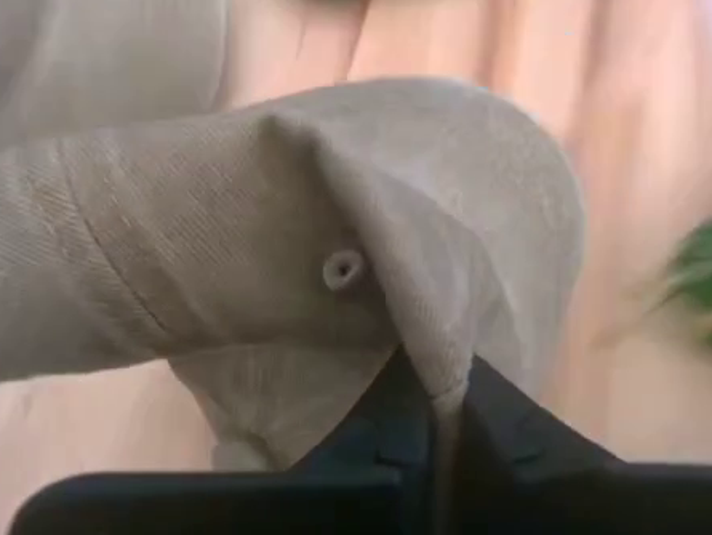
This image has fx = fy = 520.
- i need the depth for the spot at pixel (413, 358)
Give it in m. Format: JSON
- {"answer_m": 0.092}
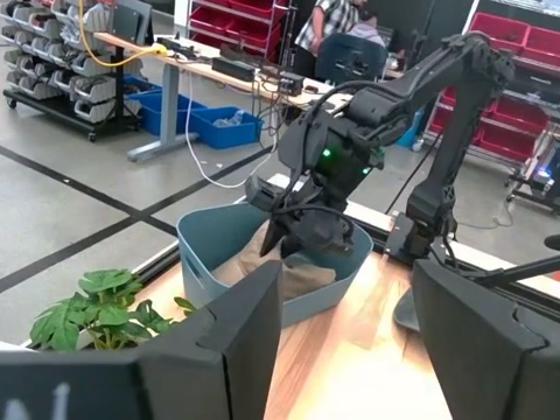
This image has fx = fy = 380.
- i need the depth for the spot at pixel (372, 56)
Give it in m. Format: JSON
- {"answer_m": 2.757}
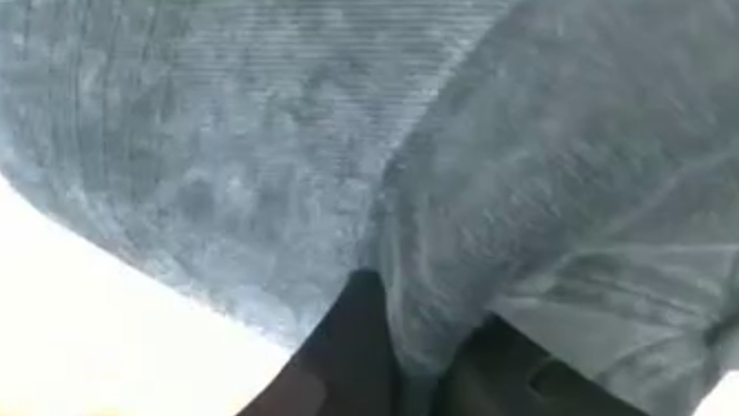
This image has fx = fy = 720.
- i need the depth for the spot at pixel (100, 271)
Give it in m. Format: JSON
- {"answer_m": 0.183}
